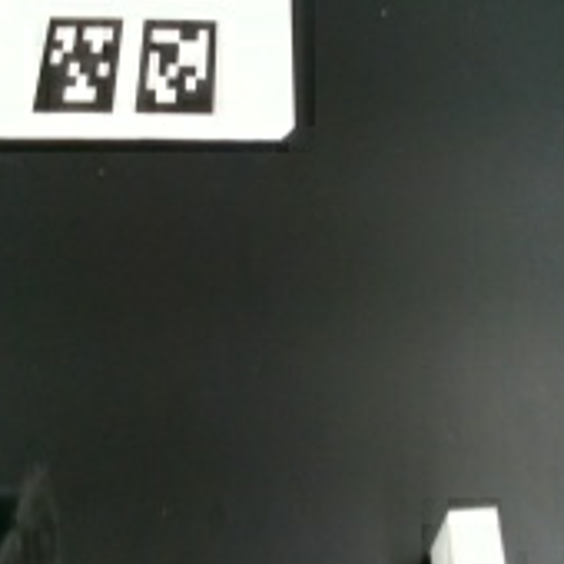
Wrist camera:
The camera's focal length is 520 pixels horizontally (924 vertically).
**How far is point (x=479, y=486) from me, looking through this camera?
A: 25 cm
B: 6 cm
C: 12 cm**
A: 25 cm

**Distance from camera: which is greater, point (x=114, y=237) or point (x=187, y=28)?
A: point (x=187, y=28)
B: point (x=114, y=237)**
A: point (x=187, y=28)

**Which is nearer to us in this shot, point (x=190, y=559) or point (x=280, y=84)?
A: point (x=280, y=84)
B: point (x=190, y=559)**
B: point (x=190, y=559)

